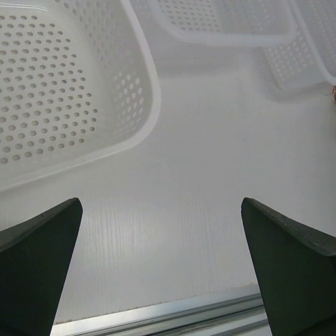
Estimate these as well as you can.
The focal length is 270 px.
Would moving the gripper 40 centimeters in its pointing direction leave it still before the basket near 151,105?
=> No.
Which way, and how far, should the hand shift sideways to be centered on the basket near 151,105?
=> Left: 0.4 centimeters.
